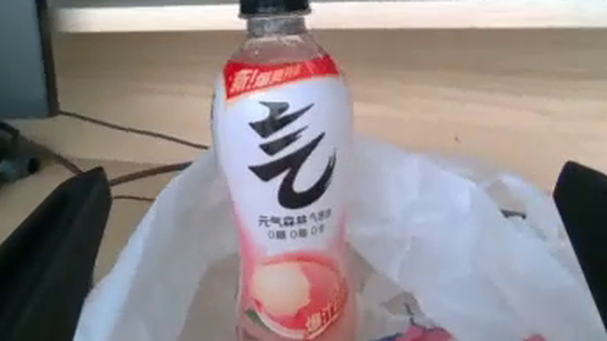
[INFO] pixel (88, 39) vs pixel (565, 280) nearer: pixel (565, 280)
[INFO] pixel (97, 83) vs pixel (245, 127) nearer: pixel (245, 127)
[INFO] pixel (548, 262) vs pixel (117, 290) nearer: pixel (117, 290)
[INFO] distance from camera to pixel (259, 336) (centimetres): 29
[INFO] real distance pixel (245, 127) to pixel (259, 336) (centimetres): 11
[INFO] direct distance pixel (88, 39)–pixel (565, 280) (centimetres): 47
